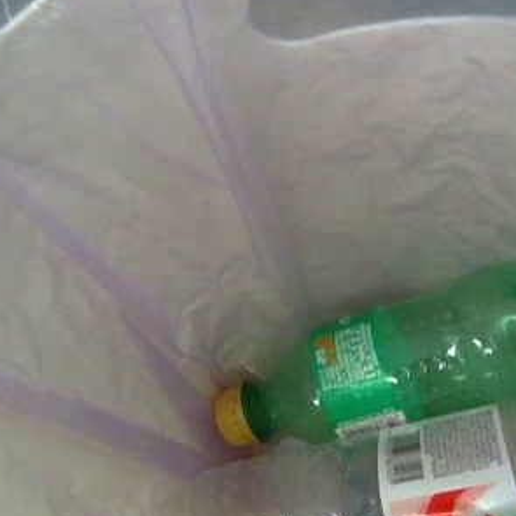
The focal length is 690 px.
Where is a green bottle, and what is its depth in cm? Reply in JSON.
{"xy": [466, 347], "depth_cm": 28.9}
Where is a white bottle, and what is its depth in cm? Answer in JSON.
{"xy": [513, 469], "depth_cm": 24.7}
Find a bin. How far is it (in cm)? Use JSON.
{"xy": [65, 210], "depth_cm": 23.2}
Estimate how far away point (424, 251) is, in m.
0.306
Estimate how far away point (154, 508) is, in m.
0.314
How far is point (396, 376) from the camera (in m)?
0.294
